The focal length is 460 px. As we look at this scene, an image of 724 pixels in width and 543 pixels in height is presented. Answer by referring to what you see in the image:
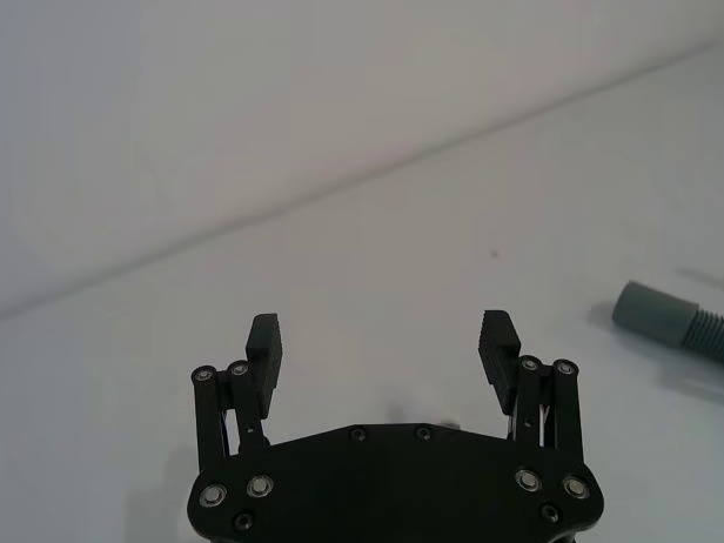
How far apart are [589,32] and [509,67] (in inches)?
5.25

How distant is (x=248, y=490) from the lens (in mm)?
107

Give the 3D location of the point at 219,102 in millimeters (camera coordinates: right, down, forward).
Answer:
(-111, -131, 359)

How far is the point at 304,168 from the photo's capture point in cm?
43.3

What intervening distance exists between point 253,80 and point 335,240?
0.143 metres

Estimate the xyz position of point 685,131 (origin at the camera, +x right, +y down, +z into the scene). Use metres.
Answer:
(0.374, -0.162, 0.527)

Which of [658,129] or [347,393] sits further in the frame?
[658,129]

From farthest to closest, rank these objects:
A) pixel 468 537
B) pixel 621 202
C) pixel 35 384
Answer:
pixel 621 202
pixel 35 384
pixel 468 537

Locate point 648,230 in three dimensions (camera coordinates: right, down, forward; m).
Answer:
(0.245, -0.035, 0.392)

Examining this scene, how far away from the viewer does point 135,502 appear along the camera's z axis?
24.9 cm

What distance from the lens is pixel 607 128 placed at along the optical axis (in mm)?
543

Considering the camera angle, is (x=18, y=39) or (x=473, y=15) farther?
(x=473, y=15)

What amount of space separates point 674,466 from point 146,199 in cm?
39.8

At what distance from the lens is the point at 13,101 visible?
0.955ft

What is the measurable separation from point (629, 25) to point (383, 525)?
657 mm

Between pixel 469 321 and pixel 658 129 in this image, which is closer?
pixel 469 321

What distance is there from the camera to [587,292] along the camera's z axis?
0.340 meters

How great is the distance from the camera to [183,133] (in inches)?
14.09

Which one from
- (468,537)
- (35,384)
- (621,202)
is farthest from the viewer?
(621,202)

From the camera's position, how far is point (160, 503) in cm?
24.9

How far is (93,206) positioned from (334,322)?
0.680 feet

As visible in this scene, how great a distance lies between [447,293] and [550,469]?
0.787ft

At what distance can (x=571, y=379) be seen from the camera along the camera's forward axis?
145mm
